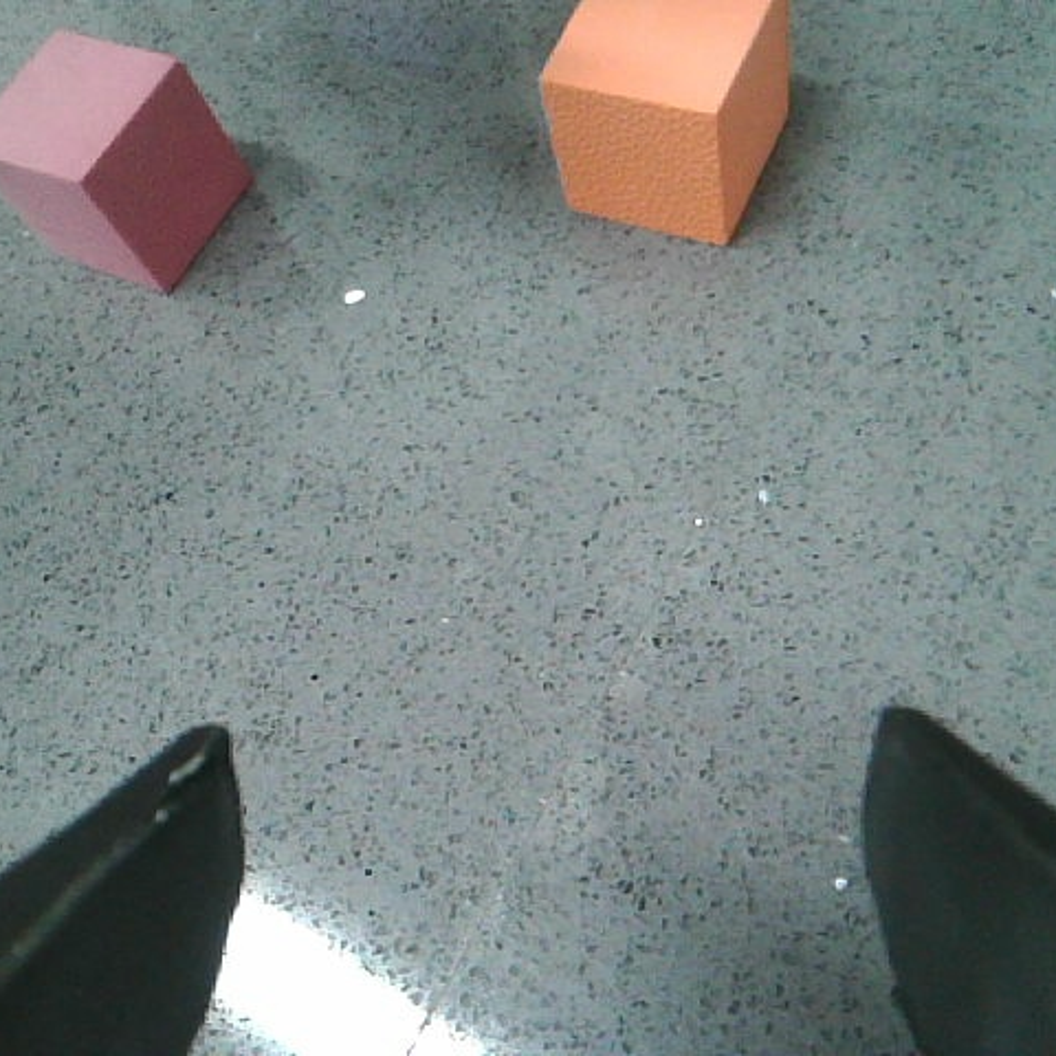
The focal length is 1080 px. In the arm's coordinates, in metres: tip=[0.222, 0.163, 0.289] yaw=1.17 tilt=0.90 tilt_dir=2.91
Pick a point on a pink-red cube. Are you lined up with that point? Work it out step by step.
Pink-red cube: at (108, 161)
Spot straight below the gripper: (730, 988)
Error right in the picture ≈ -0.176 m
Error up in the picture ≈ 0.251 m
Picture right, in the arm's axes = (cos(yaw), sin(yaw)) = (cos(1.17), sin(1.17)) = (0.390, 0.921)
Picture up, in the arm's axes = (-sin(yaw), cos(yaw)) = (-0.921, 0.390)
Move = error right * picture right + error up * picture up = -0.176 * (0.390, 0.921) + 0.251 * (-0.921, 0.390) = (-0.300, -0.064) m
Target = tip + move = (0.222, 0.163) + (-0.300, -0.064) = (-0.078, 0.099) m
Distance to move = sqrt((-0.300)^2 + (-0.064)^2) = 0.307 m
Lined up (within 0.02 m)? 0.307 >= 0.02, so no
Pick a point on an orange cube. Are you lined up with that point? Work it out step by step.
Orange cube: at (667, 115)
Spot straight below the gripper: (730, 988)
Error right in the picture ≈ 0.009 m (measured in the arm's xy plane; from this camera angle, the point appears left of the landing spot)
Error up in the picture ≈ 0.234 m
Picture right, in the arm's axes = (cos(yaw), sin(yaw)) = (cos(1.17), sin(1.17)) = (0.390, 0.921)
Picture up, in the arm's axes = (-sin(yaw), cos(yaw)) = (-0.921, 0.390)
Move = error right * picture right + error up * picture up = 0.009 * (0.390, 0.921) + 0.234 * (-0.921, 0.390) = (-0.212, 0.100) m
Target = tip + move = (0.222, 0.163) + (-0.212, 0.100) = (0.010, 0.263) m
Distance to move = sqrt((-0.212)^2 + 0.100^2) = 0.234 m
Lined up (within 0.02 m)? 0.234 >= 0.02, so no
